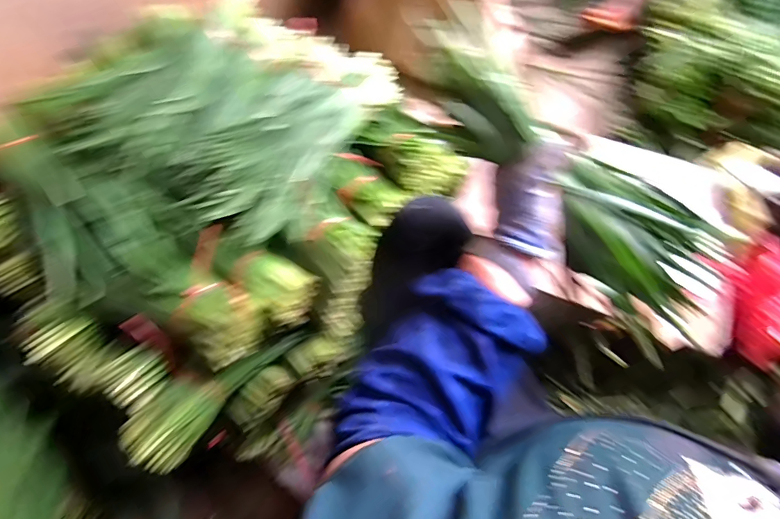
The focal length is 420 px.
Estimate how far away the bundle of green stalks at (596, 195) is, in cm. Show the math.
Edge pixels: (422, 31), (700, 279)
Physical span ≈ 36.4 cm
Span in pixels = √((700 - 422)² + (279 - 31)²) = 373 px
Distance from the camera = focal length · physical span / span in pixels = 420 · 36.4 / 373 = 41.0 cm
